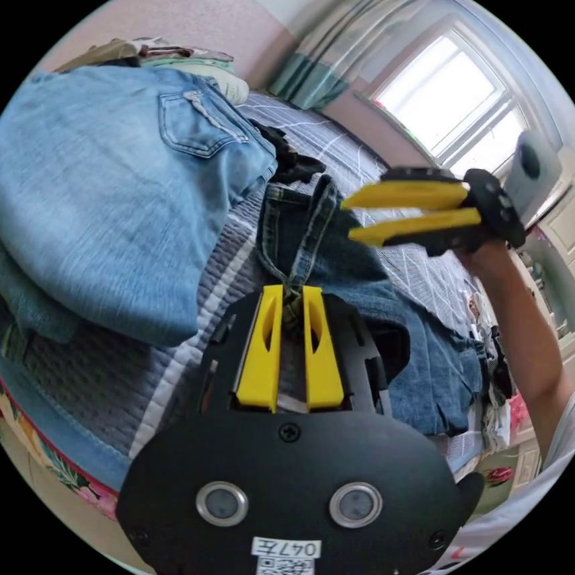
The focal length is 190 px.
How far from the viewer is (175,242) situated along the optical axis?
135mm

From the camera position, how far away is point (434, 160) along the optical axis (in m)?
1.27

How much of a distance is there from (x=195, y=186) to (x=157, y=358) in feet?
0.59

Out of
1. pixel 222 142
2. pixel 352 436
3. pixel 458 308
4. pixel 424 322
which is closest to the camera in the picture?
pixel 352 436

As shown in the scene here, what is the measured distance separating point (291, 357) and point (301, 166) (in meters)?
0.39

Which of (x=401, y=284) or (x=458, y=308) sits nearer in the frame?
(x=401, y=284)

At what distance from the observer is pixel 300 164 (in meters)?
0.38

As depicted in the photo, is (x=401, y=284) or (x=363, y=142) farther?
(x=363, y=142)

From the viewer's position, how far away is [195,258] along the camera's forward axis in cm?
15.7

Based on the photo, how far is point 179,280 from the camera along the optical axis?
0.417ft

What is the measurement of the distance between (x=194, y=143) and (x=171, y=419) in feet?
0.94

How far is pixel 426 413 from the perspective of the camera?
236mm

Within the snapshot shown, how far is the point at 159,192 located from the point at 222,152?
5.04 inches

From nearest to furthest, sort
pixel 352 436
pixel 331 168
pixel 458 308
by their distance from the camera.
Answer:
pixel 352 436 < pixel 331 168 < pixel 458 308

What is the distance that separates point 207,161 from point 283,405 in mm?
284

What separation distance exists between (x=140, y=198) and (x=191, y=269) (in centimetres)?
7.1

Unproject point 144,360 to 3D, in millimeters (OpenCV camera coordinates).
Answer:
(-106, 54, 111)

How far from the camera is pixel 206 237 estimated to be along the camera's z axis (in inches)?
7.11

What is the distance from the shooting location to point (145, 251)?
10.5cm

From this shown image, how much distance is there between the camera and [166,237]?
127 mm

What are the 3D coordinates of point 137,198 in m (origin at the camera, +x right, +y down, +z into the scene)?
(-0.110, -0.064, 0.103)

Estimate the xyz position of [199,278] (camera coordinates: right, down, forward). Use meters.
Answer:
(-0.078, -0.008, 0.158)

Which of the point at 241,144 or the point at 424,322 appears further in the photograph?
the point at 424,322
